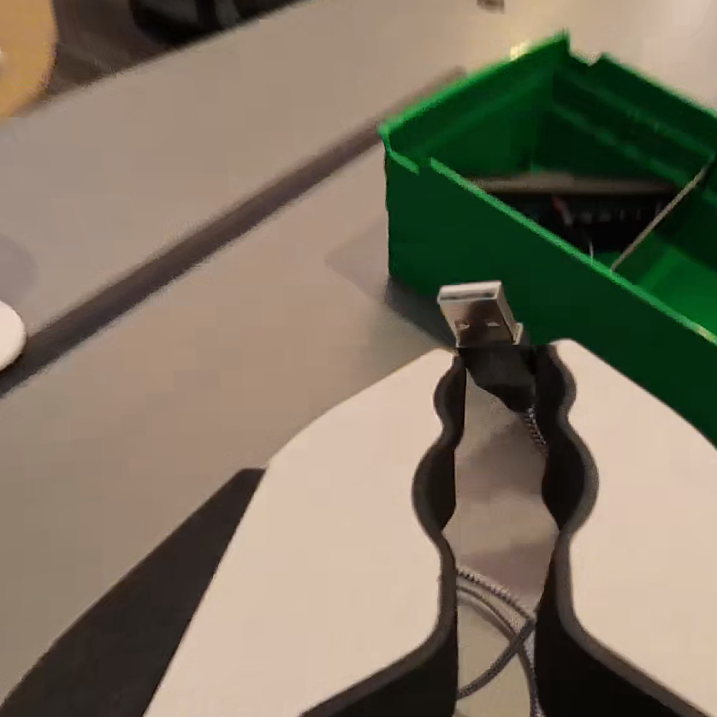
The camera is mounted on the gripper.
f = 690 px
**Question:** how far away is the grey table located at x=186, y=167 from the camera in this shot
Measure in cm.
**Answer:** Approximately 51.5 cm.

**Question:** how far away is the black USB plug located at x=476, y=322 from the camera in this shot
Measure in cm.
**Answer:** Approximately 13.4 cm.

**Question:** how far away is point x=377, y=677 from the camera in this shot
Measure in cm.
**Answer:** Approximately 6.7 cm.

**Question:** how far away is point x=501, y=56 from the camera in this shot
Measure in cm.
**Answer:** Approximately 67.8 cm.

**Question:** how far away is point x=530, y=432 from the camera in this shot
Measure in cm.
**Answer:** Approximately 38.7 cm.

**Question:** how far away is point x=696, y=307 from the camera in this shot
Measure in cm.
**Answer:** Approximately 46.2 cm.

